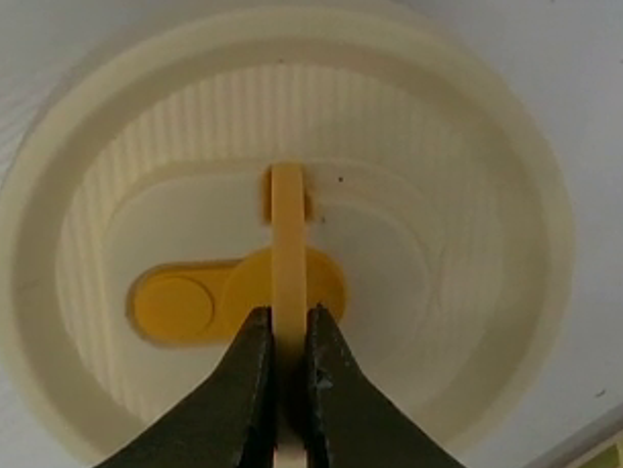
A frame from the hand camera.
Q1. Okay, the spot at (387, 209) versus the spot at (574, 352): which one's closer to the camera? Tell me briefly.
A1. Pretty sure it's the spot at (387, 209).

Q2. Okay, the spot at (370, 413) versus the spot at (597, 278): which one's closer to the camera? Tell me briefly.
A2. Pretty sure it's the spot at (370, 413).

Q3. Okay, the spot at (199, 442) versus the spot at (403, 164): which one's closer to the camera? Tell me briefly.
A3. Pretty sure it's the spot at (199, 442).

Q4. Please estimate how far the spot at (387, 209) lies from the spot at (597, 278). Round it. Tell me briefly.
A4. About 13 cm apart.

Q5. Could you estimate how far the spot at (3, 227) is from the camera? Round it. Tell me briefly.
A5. That's 14 cm.

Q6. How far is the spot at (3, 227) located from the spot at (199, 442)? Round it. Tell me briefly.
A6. I get 8 cm.

